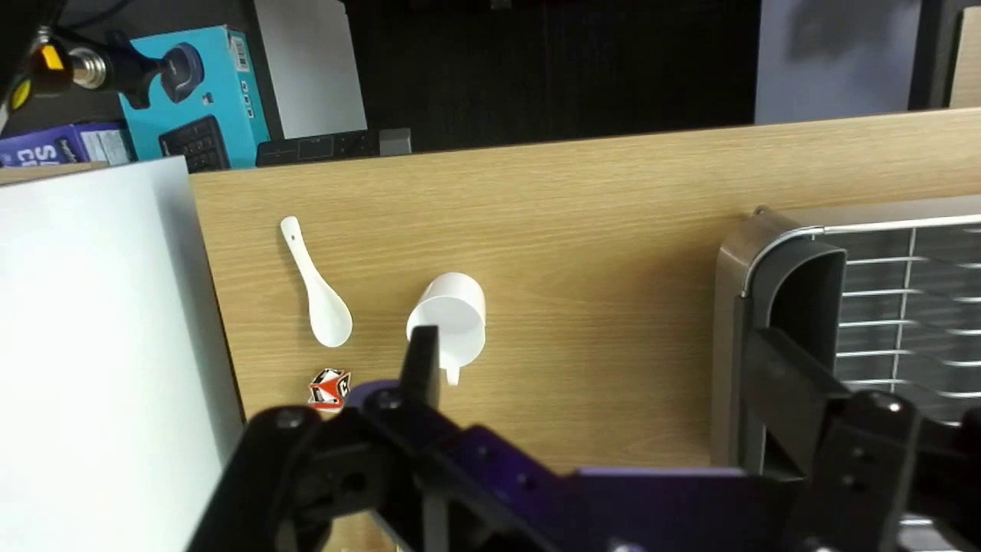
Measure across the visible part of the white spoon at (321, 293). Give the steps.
True span: about 13.9 cm
Opposite edges: (297, 218), (339, 346)
Span in pixels = sqrt((339 - 297)^2 + (346 - 218)^2) = 135 px
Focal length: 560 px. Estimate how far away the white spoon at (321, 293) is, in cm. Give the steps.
Depth = focal length * true span / span in pixels = 560 * 13.9 / 135 = 57.7 cm
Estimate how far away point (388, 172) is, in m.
0.547
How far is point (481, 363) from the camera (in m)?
0.610
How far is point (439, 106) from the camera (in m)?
1.306
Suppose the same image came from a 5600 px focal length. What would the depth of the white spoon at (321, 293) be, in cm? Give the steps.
Depth = focal length * true span / span in pixels = 5600 * 13.9 / 135 = 576.6 cm
